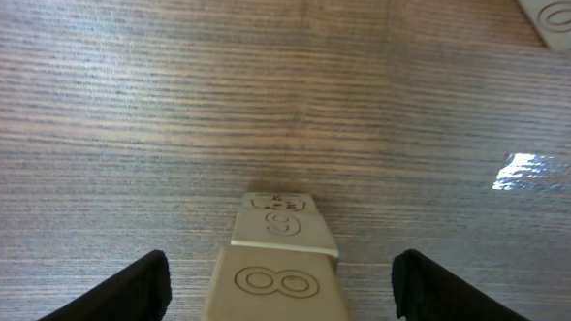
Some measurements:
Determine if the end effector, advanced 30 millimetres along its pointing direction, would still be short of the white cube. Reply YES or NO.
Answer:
YES
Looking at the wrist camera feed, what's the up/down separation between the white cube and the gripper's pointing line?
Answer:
up by 73 millimetres
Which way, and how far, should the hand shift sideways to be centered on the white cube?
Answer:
right by 105 millimetres
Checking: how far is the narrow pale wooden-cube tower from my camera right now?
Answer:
67 millimetres
